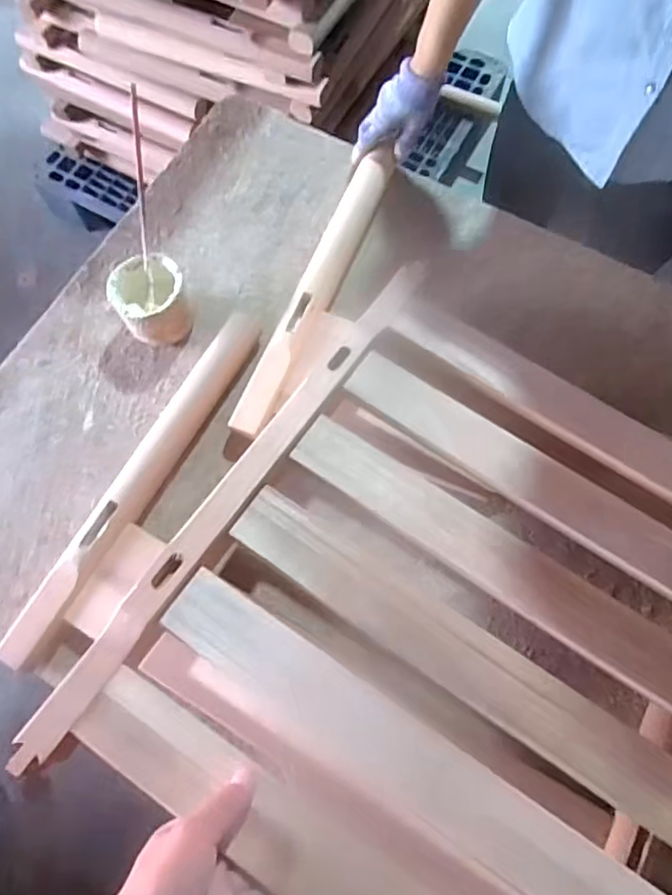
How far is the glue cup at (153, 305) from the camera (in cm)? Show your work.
Opposite edges: (151, 253), (151, 345)
Physical span ≈ 11.4 cm
Span in pixels = 345 - 253 = 92 px
Focal length ≈ 580 px
Distance = focal length · physical span / span in pixels = 580 · 11.4 / 92 = 71.9 cm
